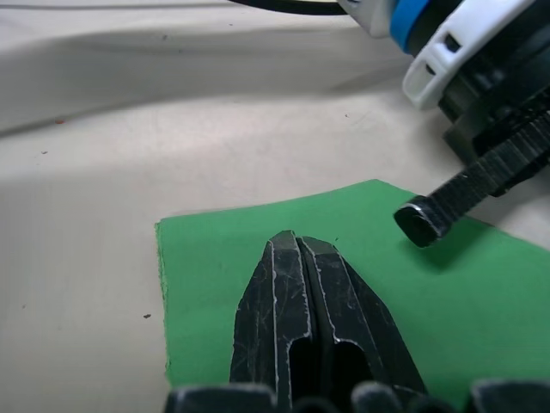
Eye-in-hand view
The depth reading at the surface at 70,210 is 117 mm.
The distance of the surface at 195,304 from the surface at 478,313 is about 79 mm.
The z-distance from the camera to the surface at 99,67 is 165 mm.
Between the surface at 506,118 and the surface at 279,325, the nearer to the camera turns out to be the surface at 279,325.
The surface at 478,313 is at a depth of 92 mm.
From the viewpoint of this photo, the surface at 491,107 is 97 mm away.
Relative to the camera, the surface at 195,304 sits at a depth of 96 mm.
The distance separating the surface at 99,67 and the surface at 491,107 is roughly 169 mm.
